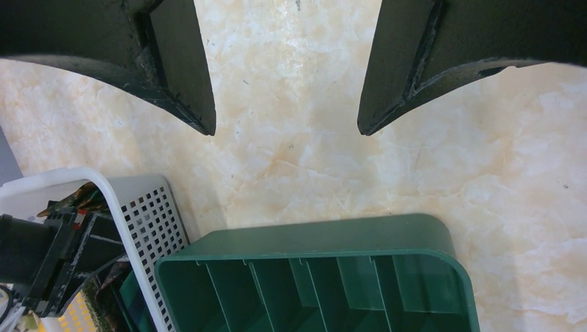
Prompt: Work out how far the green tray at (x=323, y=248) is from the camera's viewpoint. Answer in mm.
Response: 244

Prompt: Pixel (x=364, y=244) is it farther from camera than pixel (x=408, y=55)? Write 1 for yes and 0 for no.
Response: 1

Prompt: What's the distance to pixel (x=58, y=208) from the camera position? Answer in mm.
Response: 390

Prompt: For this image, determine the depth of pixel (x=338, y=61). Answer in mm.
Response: 272

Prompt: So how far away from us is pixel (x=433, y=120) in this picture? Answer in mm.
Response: 253

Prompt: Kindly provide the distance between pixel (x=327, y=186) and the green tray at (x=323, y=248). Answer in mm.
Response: 81

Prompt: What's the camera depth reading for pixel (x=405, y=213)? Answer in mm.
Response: 284

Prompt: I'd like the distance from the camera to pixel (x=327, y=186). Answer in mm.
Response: 310

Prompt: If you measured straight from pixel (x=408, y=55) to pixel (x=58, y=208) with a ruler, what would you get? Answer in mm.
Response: 462

